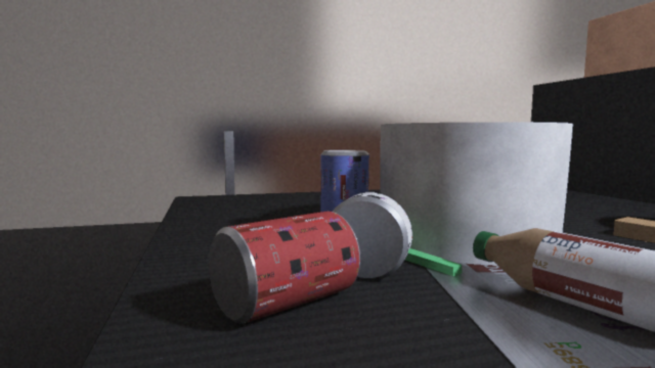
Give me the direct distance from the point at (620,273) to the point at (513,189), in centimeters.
15.3 centimetres

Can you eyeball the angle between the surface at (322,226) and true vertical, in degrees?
58°

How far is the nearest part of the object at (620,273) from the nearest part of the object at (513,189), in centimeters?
1.5 centimetres

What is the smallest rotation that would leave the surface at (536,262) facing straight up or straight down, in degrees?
77°

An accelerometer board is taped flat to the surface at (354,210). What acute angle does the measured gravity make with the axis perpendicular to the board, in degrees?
90°

